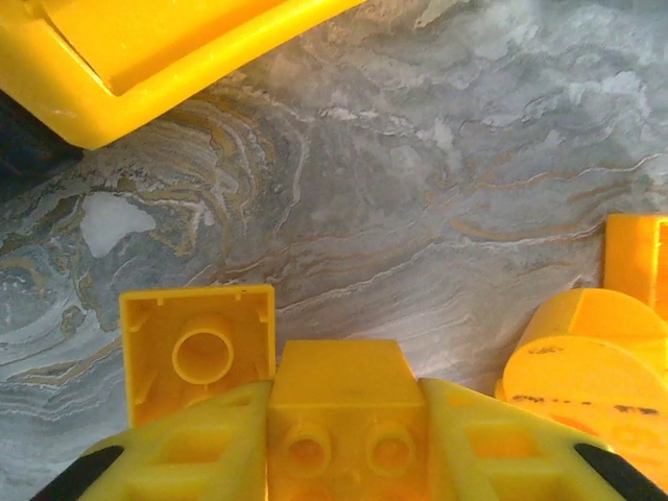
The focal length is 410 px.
Q1. Is the spot at pixel [164, 164] further back in the scene than the spot at pixel [132, 319]?
A1. yes

Q2. How far is the spot at pixel [236, 448] to the spot at pixel [594, 166]? Tell me briefly.
A2. Straight line: 0.134 meters.

Q3. What's the range from the camera to the spot at pixel [152, 34]? Tell me briefly.
A3. Looks like 0.080 meters.

Q4. Can you tell how far the spot at pixel [594, 166] is from the camera? Tell me briefly.
A4. Roughly 0.132 meters.

Q5. What's the distance between the spot at pixel [362, 212] and the spot at pixel [164, 164]? Tell me briefly.
A5. roughly 0.062 meters

Q6. Compare the depth of the spot at pixel [125, 454] and the spot at pixel [362, 212]; which is closer to the camera? Tell me briefly.
A6. The closer one is the spot at pixel [125, 454].

Q7. Checking: how far is the spot at pixel [236, 448] from my camera right now? Tell me briefly.
A7. It's roughly 0.063 meters from the lens.

